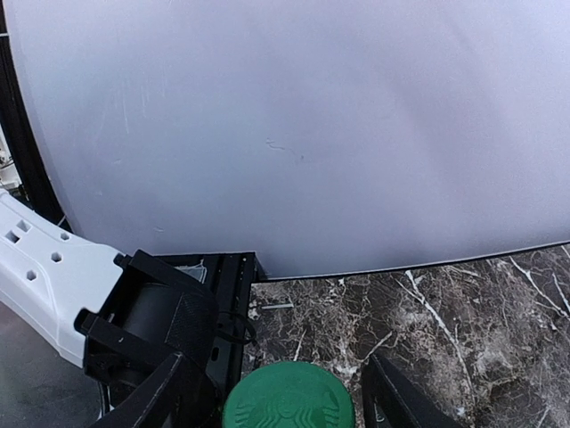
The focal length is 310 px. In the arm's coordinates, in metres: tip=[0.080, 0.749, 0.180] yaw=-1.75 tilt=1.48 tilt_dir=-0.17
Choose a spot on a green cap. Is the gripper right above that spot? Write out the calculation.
Green cap: pixel (283, 394)
Where the gripper would land: (277, 369)
Gap right in the image ≈ 0.003 m
Gap up in the image ≈ -0.011 m
Image right, in the arm's axes = (cos(yaw), sin(yaw)) = (cos(-1.75), sin(-1.75)) = (-0.178, -0.984)
Image up, in the arm's axes = (-sin(yaw), cos(yaw)) = (0.984, -0.178)
Move = gap right · image right + gap up · image up = 0.003 · (-0.178, -0.984) + (-0.011) · (0.984, -0.178) = (-0.011, -0.001) m
Target = tip + move = (0.080, 0.749) + (-0.011, -0.001) = (0.069, 0.748) m
Length of the move = √((-0.011)² + (-0.001)²) = 0.011 m
Lined up (within 0.02 m)? 0.011 < 0.02, so yes
